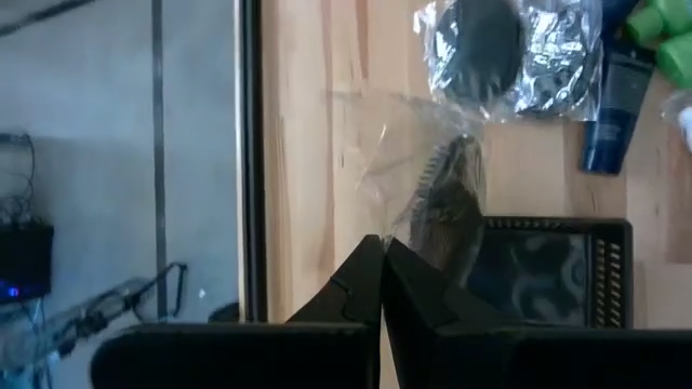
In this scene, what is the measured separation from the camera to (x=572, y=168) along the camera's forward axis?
0.294m

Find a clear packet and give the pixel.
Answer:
(416, 162)

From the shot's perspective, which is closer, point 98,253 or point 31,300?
point 98,253

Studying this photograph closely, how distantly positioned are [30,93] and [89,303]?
1.701 meters

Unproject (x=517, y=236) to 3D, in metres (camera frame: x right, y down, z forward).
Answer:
(0.136, 0.031, 0.281)

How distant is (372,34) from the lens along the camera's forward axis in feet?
1.217

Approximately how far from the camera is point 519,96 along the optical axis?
0.295 metres

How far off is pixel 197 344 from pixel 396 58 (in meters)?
0.368

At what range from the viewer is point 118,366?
0.116ft

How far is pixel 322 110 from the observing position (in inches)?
15.67

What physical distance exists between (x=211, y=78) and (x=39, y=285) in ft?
6.569

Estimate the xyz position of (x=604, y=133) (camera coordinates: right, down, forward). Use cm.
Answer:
(19.3, -4.8, 26.0)

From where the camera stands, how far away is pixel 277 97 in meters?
0.425

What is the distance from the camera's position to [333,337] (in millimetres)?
35

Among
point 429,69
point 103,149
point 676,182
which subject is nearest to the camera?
point 676,182

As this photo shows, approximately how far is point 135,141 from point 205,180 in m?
0.571

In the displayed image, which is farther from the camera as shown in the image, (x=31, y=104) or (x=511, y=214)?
(x=31, y=104)

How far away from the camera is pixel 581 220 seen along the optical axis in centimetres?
24.8
